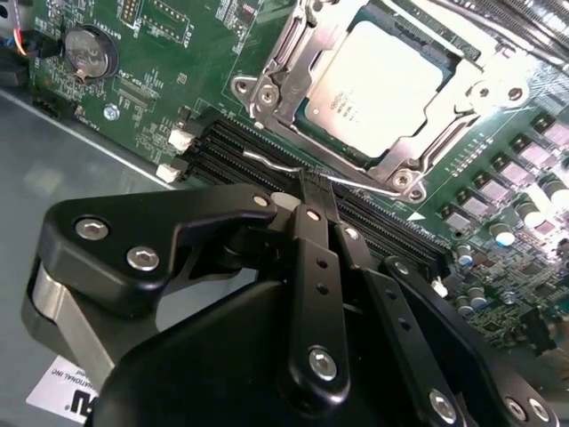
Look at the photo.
To reach the seated cpu, which way would the cpu cover seen at 293,67 need to slide across the image, right or left? Answer: right
I need to know whether the seated cpu is too wide for fingers that open to 9.7 cm. Is it? Return a boolean. Answer: false
